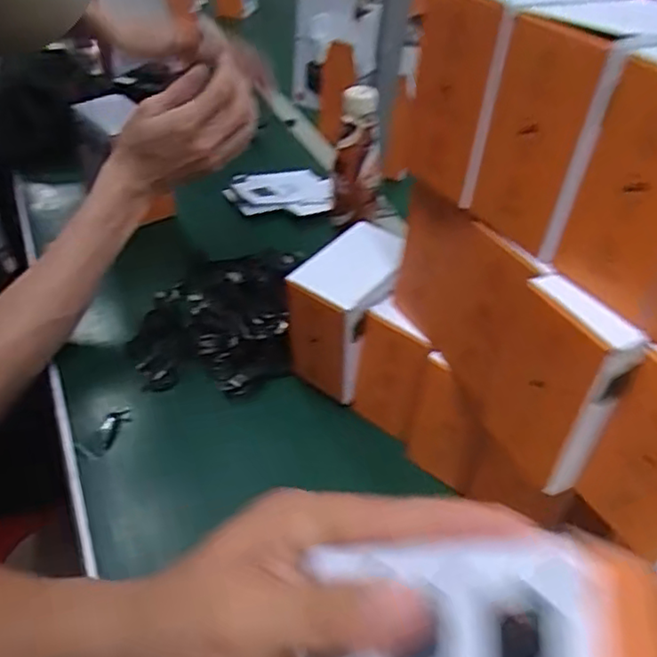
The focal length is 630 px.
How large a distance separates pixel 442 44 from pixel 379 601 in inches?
11.76

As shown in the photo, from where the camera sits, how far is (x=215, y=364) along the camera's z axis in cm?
56.4

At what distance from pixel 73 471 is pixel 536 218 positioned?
0.37 metres

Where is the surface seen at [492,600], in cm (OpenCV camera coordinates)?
(4.7, 7.7, 17.7)

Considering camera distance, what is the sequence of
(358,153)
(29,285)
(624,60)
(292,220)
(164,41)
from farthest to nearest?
(292,220)
(358,153)
(164,41)
(29,285)
(624,60)

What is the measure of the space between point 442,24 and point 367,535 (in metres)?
0.28

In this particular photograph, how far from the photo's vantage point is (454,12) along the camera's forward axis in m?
0.35

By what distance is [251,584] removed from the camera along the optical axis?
0.21 m

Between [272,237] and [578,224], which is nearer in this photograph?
[578,224]

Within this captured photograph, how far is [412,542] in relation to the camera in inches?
7.93

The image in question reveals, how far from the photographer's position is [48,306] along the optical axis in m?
0.55

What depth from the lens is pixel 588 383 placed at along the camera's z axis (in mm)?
317

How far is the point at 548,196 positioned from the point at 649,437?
0.439ft

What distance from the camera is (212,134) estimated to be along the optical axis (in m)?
0.53

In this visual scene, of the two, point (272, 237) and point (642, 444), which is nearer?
point (642, 444)

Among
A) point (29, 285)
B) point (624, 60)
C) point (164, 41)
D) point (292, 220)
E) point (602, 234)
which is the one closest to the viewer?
point (624, 60)

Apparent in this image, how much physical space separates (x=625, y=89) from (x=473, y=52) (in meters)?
0.10

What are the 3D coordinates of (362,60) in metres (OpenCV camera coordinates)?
(0.048, -0.380, 0.914)

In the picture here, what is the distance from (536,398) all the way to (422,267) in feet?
0.42

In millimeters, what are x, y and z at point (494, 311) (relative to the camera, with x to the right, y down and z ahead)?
(103, -10, 391)

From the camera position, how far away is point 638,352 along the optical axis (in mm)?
304

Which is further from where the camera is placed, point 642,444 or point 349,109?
point 349,109

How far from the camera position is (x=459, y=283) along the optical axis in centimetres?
41.8
